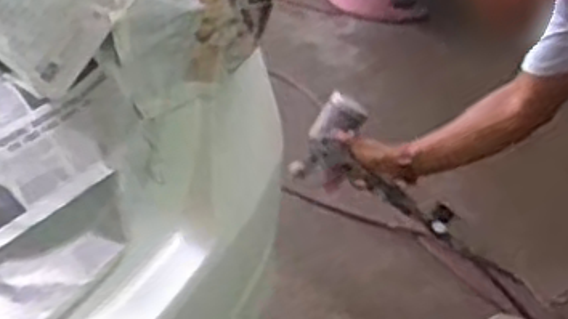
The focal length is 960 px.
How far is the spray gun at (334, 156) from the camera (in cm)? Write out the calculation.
Edges: (290, 166), (452, 236)
Actual size: about 34.3 cm
Apparent size = sqrt((452 - 290)^2 + (236 - 166)^2) = 176 px
Distance = focal length * actual size / apparent size = 960 * 34.3 / 176 = 187.1 cm
